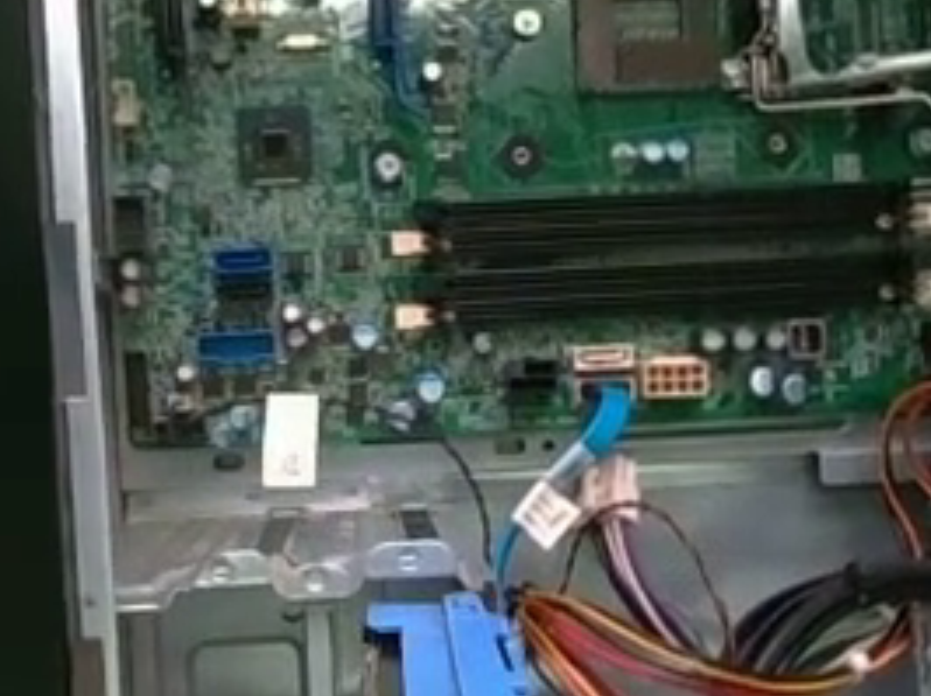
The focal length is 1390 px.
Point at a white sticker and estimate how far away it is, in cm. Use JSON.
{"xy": [295, 410], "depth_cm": 34.9}
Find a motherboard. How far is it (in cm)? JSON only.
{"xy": [491, 131], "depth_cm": 40.2}
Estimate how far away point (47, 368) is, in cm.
24.8
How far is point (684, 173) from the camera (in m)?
0.404
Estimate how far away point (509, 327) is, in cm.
40.2
